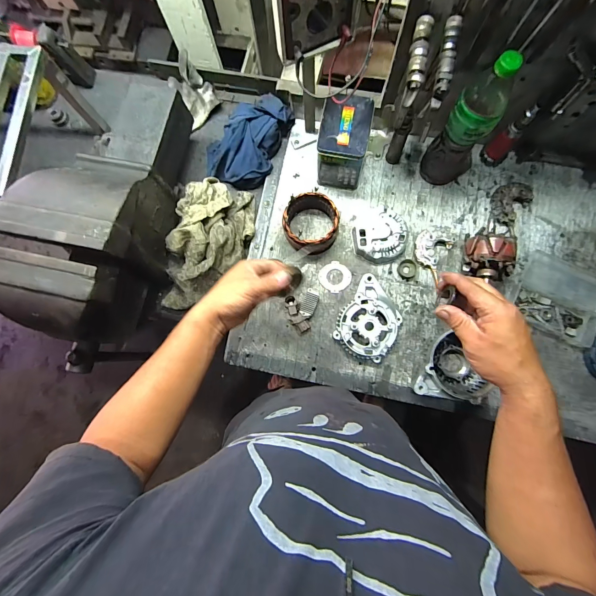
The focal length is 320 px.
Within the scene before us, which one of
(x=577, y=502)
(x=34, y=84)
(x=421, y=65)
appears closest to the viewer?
(x=577, y=502)

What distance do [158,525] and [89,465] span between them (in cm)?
13.0

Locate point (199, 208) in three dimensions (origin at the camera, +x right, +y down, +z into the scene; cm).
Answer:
(-20.2, -18.4, 65.0)

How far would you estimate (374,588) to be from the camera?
20.6 cm

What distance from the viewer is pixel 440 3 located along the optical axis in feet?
1.485

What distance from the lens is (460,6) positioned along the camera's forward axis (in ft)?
1.456

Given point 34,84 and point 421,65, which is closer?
point 421,65

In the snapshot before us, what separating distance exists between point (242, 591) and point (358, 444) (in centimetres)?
18.7

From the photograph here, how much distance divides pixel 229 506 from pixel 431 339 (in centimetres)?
52.8

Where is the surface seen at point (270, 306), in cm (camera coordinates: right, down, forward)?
(-6.0, 1.9, 68.0)

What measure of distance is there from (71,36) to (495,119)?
1280 mm

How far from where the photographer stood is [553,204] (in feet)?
2.267

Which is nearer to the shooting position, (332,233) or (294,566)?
(294,566)

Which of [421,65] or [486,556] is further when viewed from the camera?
[421,65]

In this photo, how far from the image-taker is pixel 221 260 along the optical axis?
668 millimetres

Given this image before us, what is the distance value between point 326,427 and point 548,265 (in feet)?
1.994

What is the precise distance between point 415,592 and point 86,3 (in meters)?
2.960

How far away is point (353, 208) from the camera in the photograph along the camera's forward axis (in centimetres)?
71.0

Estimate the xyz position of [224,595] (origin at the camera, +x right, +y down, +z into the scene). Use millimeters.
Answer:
(-43, 172, 183)

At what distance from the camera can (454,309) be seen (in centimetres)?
39.8

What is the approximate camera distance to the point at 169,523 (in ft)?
0.729

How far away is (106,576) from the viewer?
0.185 metres

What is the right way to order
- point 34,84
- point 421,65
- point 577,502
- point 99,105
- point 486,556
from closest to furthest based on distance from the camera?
1. point 486,556
2. point 577,502
3. point 421,65
4. point 34,84
5. point 99,105
